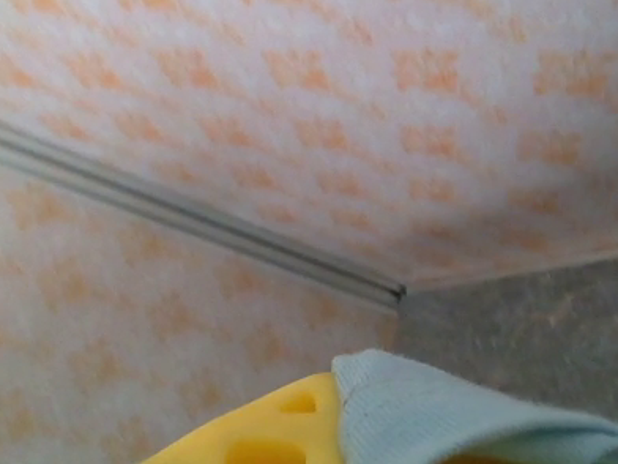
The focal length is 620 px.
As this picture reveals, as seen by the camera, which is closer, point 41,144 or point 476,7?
point 476,7

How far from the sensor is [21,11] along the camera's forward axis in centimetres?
45.2

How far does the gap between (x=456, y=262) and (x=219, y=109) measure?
0.36 metres

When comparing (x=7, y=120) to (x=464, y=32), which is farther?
(x=7, y=120)

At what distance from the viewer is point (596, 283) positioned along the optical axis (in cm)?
56.6

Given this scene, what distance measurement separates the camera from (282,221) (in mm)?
753

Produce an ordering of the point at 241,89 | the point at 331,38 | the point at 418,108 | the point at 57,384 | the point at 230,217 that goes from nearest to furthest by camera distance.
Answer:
the point at 331,38 < the point at 418,108 < the point at 241,89 < the point at 57,384 < the point at 230,217

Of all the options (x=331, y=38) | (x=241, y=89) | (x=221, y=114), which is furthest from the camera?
(x=221, y=114)

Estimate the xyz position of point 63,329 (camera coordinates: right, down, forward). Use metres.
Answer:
(-0.260, 0.101, 0.692)

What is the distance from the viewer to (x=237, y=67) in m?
0.45

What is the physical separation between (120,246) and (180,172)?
124 millimetres

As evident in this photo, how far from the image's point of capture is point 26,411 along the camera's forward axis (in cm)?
66.4

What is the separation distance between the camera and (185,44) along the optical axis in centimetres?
44.2

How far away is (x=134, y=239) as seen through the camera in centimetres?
74.2

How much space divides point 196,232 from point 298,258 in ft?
0.45

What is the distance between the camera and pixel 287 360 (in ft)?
2.65

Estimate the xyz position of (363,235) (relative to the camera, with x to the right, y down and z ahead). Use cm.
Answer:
(6.5, 0.4, 72.8)

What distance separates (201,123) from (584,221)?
1.185 ft

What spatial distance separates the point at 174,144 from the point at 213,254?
0.674 feet

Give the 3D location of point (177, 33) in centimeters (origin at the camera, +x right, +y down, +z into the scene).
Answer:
(-9.3, -14.0, 43.1)

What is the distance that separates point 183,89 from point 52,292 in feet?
1.02

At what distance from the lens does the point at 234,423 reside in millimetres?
78

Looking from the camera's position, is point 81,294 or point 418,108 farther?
point 81,294
